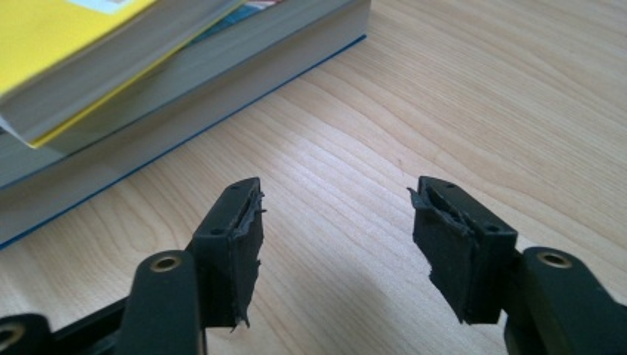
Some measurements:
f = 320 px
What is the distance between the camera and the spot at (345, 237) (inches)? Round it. I'd say 5 in.
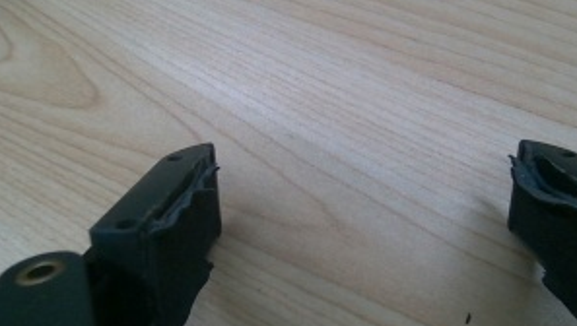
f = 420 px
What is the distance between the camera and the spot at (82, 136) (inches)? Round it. I'd say 5 in.
